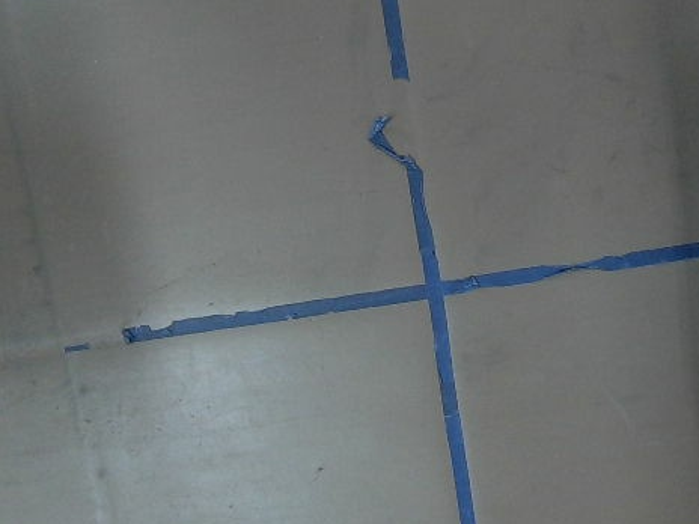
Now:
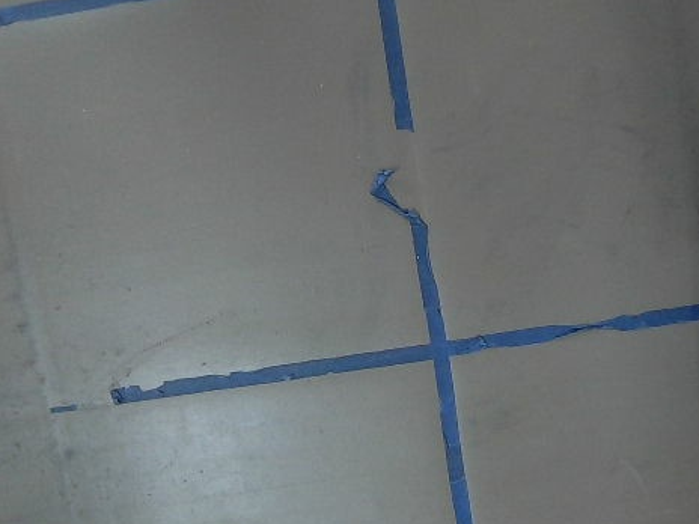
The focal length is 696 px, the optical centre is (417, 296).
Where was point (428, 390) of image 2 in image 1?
[423, 328]
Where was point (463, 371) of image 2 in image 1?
[456, 310]
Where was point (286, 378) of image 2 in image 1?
[289, 317]
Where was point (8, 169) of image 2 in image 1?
[23, 118]
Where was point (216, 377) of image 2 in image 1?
[222, 316]
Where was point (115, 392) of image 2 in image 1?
[126, 331]
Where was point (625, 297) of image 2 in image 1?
[610, 238]
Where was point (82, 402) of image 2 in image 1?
[95, 341]
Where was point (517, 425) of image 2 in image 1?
[508, 361]
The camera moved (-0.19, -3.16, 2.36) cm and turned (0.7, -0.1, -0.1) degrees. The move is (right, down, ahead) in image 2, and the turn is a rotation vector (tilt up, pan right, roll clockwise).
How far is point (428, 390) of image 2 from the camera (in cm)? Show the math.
Match in image 1: (423, 328)
Lens distortion: small
Without the rotation = (423, 328) rotated by (-0.7, 0.1, 0.1) degrees = (424, 337)
Parallax in y = 337 - 390 = -53 px
Pixels from centre = 337 - 296 = 41 px
Depth = (focal length * move down - pixels from centre * move ahead) / parallax = (696 * (-3.16) - 41 * 2.36) / (-53) = (-2199.36 - 96.76) / (-53) = -2296.12 / (-53) = 43.3 cm
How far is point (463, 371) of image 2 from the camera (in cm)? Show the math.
Match in image 1: (456, 310)
Lens distortion: small
Without the rotation = (456, 310) rotated by (-0.7, 0.1, 0.1) degrees = (457, 319)
Parallax in y = 319 - 371 = -52 px
Pixels from centre = 319 - 296 = 23 px
Depth = (focal length * move down - pixels from centre * move ahead) / parallax = (696 * (-3.16) - 23 * 2.36) / (-52) = (-2199.36 - 54.28) / (-52) = -2253.64 / (-52) = 43.3 cm
